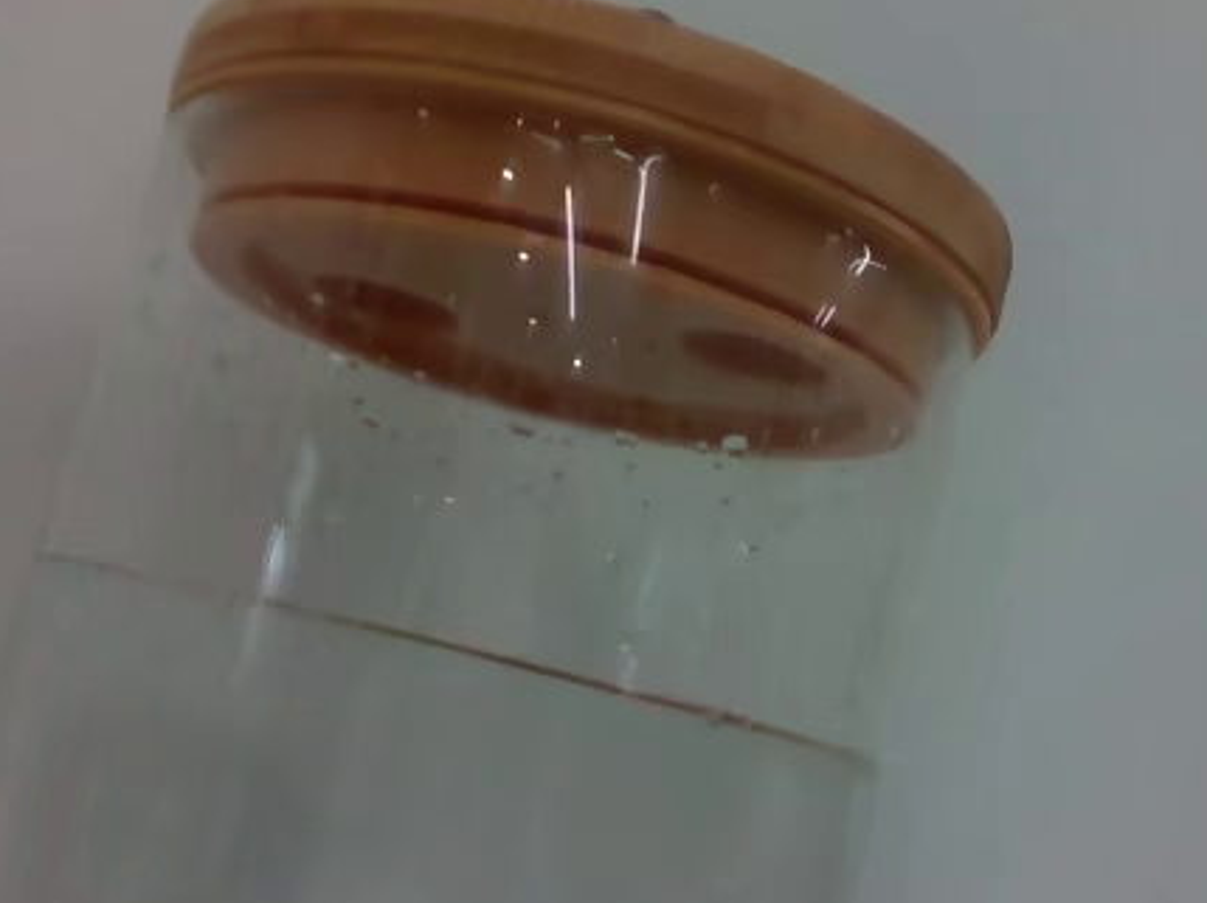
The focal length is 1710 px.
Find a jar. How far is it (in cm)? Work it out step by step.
Pixel: (414, 794)
Opposite edges: (50, 526), (867, 726)
Size in pixels = sqrt((867 - 50)^2 + (726 - 526)^2) = 841 px
Real size: about 18.6 cm
Depth = focal length * real size / size in pixels = 1710 * 18.6 / 841 = 37.8 cm
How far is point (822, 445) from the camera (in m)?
0.318
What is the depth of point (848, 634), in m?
0.402
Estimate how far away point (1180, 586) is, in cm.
41.4
